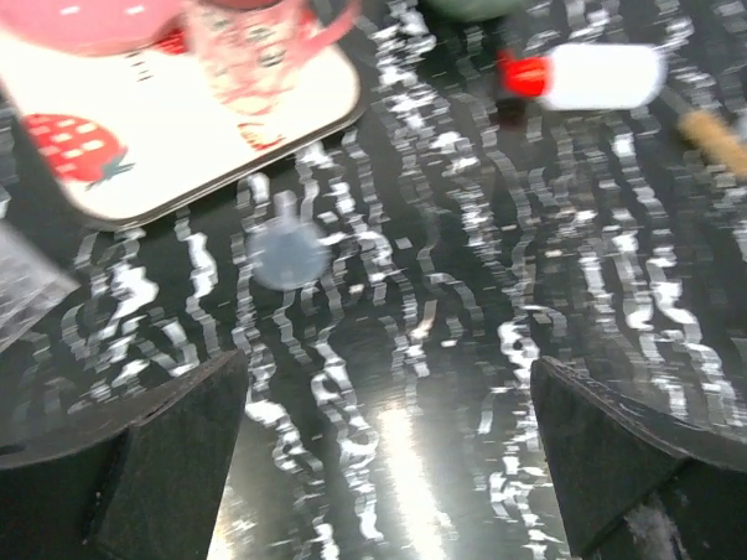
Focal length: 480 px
### Report fingertip-to-strawberry-print tray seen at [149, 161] range. Use cm.
roughly 34.5 centimeters

### How far apart are the jaw tips and the red cap, in cm?
roughly 39.5 centimeters

